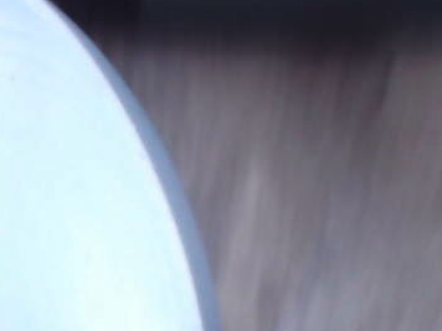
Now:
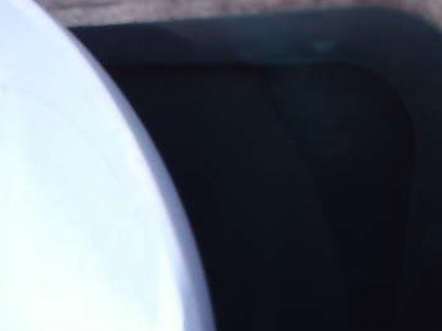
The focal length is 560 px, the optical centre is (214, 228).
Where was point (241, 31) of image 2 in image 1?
out of view
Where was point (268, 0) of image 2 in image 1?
out of view
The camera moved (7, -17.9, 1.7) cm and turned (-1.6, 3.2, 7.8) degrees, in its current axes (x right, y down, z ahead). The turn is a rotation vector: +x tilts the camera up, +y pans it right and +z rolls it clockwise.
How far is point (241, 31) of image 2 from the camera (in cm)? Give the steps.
Match in image 1: out of view, so can't triangulate
Depth ~ 11.0 cm
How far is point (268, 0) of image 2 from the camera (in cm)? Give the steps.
Match in image 1: out of view, so can't triangulate
Depth ~ 11.3 cm
